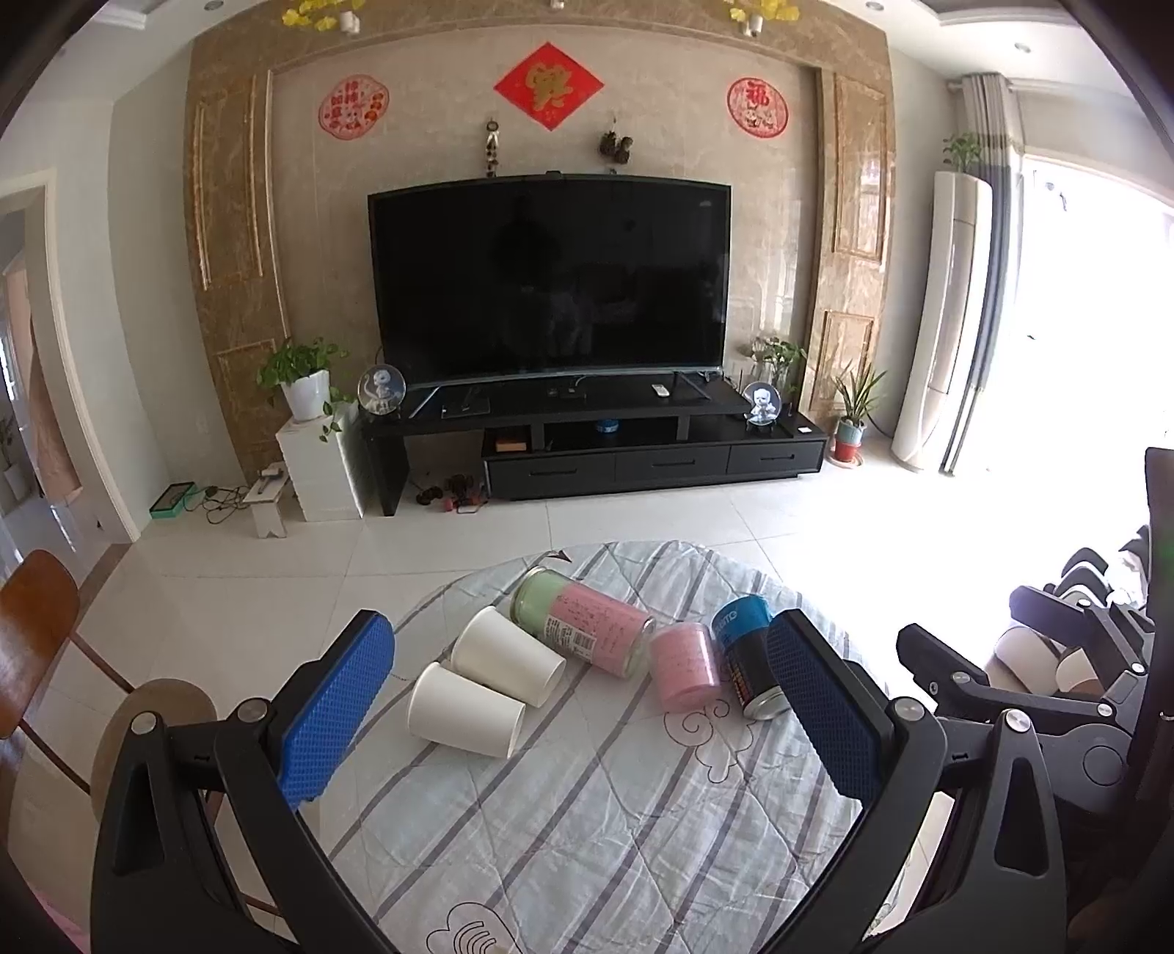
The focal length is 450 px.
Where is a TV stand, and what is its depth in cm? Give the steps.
Location: (687, 439)
Edge pixels: (589, 381), (600, 492)
Apparent size = sqrt((600 - 589)^2 + (492 - 381)^2) = 112 px
Real size ≈ 46.9 cm
Distance = focal length * real size / apparent size = 450 * 46.9 / 112 = 188.4 cm
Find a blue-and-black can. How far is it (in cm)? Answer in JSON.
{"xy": [743, 621], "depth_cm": 39.5}
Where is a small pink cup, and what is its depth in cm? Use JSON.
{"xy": [682, 654], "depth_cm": 37.0}
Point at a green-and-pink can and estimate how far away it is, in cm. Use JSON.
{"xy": [572, 617], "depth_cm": 40.6}
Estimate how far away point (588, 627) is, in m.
0.397
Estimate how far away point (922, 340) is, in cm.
186.1
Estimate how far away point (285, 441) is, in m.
1.543
